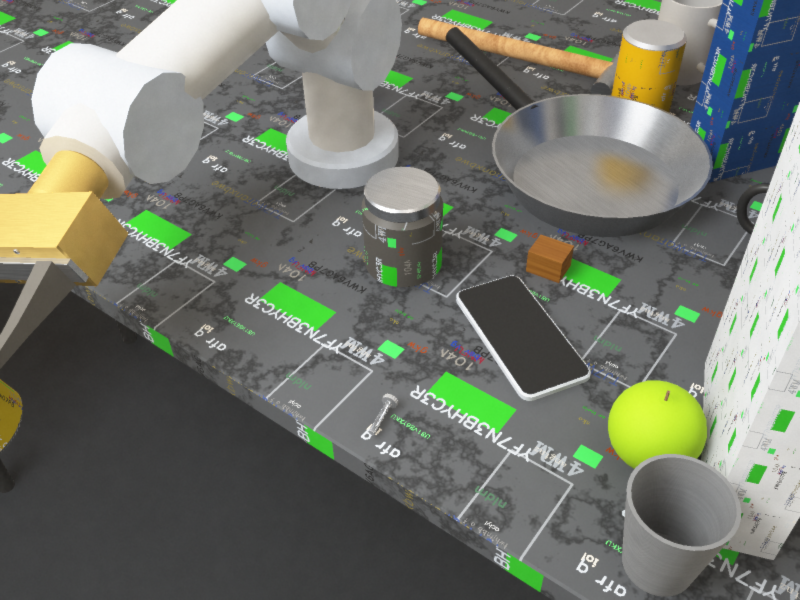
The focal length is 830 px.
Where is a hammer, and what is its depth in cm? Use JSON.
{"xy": [532, 53], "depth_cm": 113.3}
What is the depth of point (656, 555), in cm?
54.9
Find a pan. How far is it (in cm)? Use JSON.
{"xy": [592, 156], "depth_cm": 98.1}
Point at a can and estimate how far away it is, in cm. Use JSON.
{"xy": [649, 62], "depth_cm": 96.6}
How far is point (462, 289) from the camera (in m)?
0.827
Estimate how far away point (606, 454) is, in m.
0.683
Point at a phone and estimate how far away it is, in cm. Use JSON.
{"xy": [522, 338], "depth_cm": 76.6}
